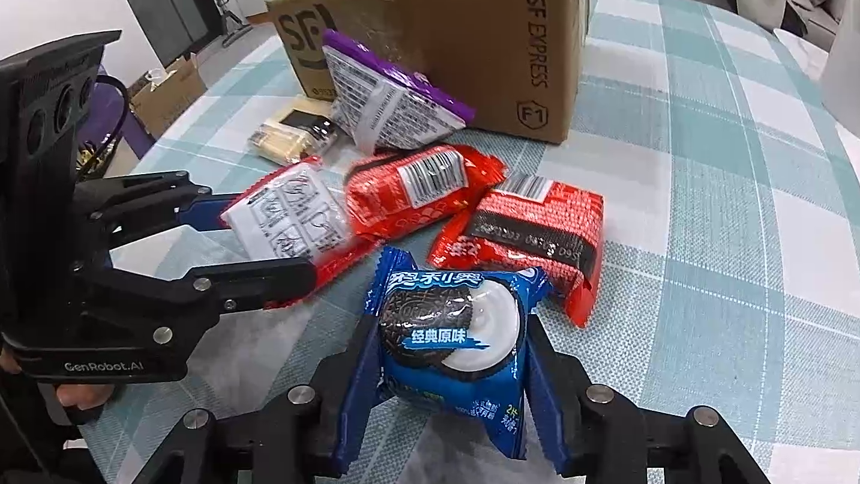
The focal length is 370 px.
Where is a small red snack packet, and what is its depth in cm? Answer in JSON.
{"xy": [529, 221], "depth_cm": 15.9}
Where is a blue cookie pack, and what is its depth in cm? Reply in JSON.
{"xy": [449, 329], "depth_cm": 10.9}
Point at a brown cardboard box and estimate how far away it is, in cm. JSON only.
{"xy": [486, 12], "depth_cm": 17.0}
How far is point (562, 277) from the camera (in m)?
0.144
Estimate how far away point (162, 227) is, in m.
0.135
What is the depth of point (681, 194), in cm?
19.2
